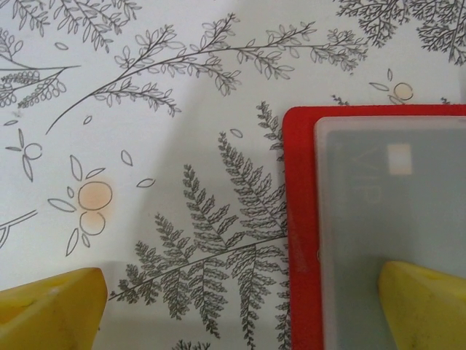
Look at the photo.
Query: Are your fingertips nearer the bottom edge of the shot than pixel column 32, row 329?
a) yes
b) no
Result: b)
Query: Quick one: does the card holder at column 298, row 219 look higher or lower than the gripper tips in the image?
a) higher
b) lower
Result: a)
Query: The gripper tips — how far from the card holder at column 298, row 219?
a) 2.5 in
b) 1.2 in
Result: b)
